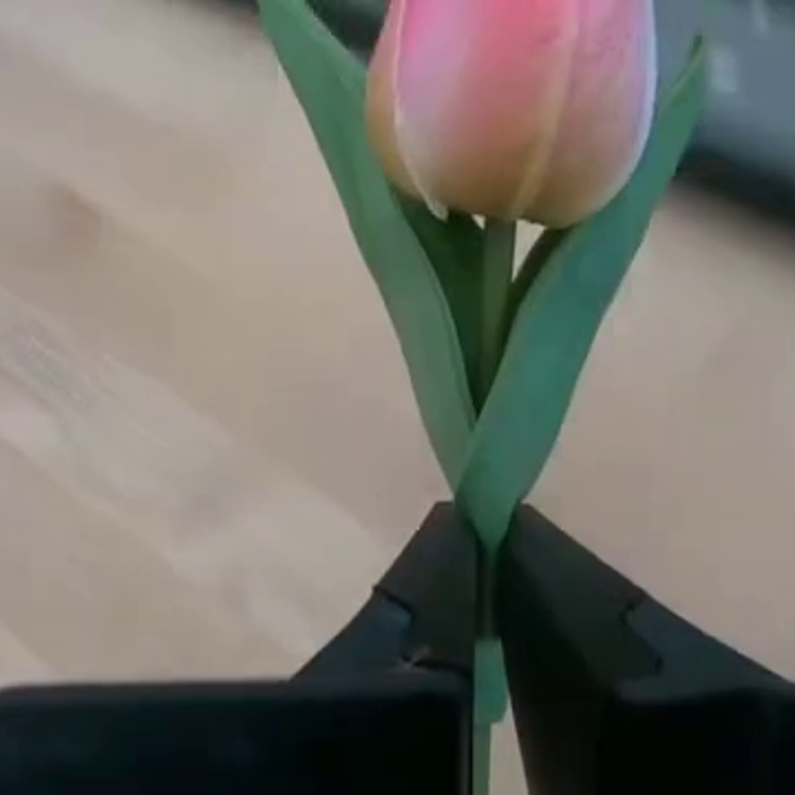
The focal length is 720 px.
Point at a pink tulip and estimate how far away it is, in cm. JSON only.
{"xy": [511, 91], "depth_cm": 8.0}
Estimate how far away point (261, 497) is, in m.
0.235
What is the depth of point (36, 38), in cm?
32.9
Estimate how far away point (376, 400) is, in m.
0.243
